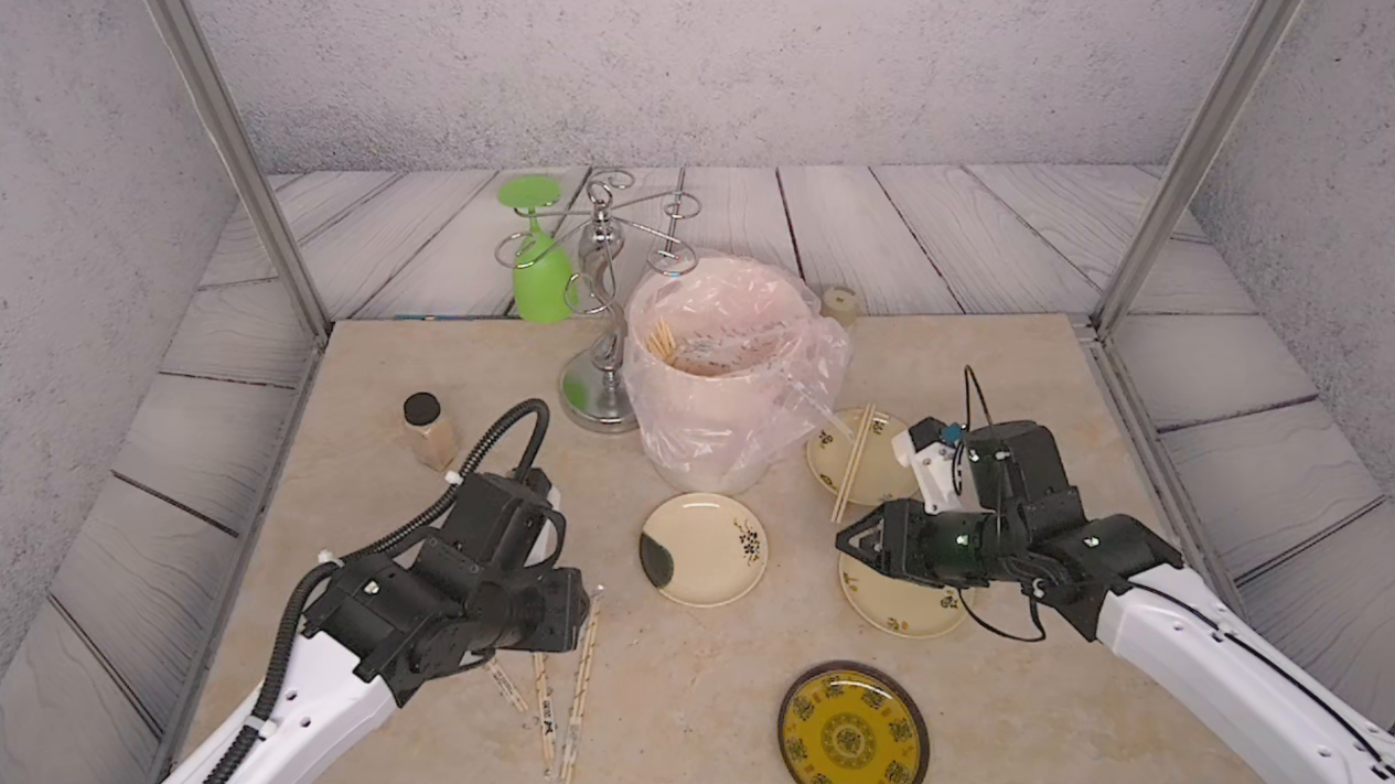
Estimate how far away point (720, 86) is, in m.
0.999
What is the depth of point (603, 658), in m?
0.907
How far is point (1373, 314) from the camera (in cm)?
80.2
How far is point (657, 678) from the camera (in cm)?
89.5
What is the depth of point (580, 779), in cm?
82.5
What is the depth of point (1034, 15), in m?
0.933
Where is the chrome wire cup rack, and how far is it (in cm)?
(609, 213), 92.5 cm
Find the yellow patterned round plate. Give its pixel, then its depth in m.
(855, 739), 0.848 m
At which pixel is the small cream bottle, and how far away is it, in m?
(843, 301), 1.111 m
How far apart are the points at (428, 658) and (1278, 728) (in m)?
0.486
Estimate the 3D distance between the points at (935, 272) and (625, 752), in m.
0.781
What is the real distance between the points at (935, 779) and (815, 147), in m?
0.738
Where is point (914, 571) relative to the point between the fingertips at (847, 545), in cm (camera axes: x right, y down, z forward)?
3.5, 0.2, -10.2
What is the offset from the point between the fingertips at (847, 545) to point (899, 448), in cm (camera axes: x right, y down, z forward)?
4.2, -9.6, -2.8
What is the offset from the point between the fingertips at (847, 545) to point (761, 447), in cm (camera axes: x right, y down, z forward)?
-7.4, -8.9, 7.7
